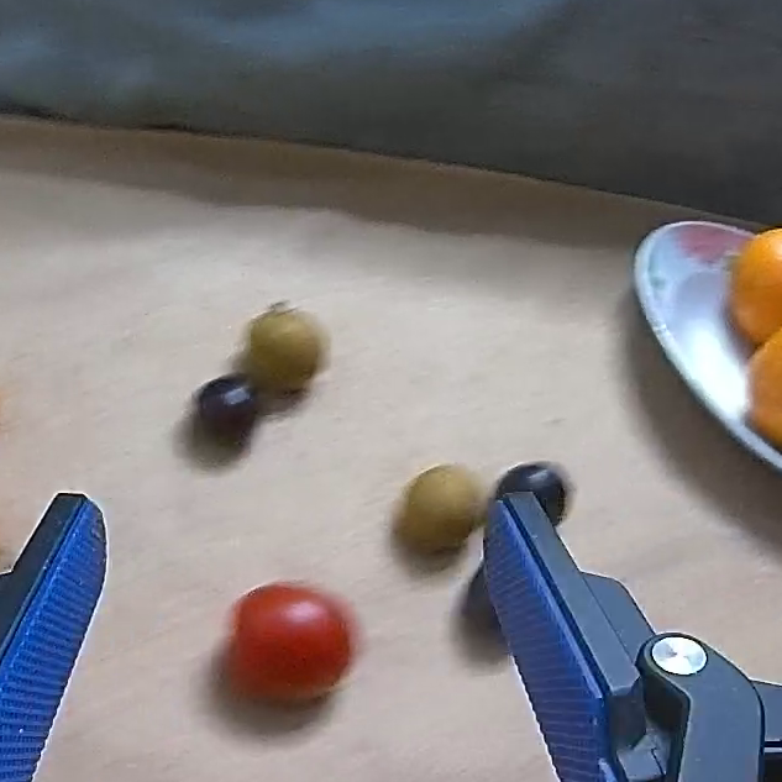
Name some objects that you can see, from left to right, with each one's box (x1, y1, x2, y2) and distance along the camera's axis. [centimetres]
dark purple grape: [194, 374, 258, 444], 23.4 cm
red tomato: [226, 583, 353, 702], 17.1 cm
brown round fruit: [241, 305, 327, 393], 25.3 cm
brown round fruit: [395, 465, 487, 553], 21.7 cm
dark purple grape: [494, 462, 570, 525], 22.8 cm

